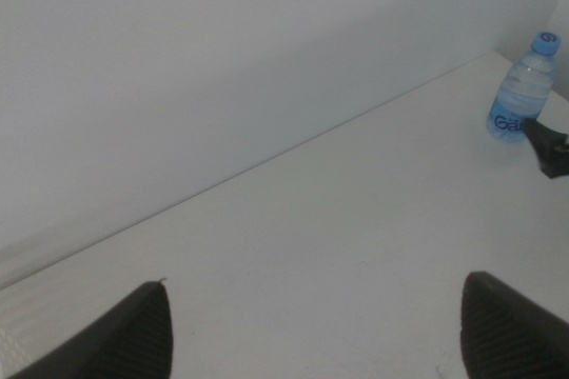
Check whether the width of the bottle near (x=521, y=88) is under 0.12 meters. Yes
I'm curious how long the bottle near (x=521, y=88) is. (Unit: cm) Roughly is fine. Around 16 centimeters, longest side.
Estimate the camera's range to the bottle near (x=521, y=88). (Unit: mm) That's 640 millimeters.
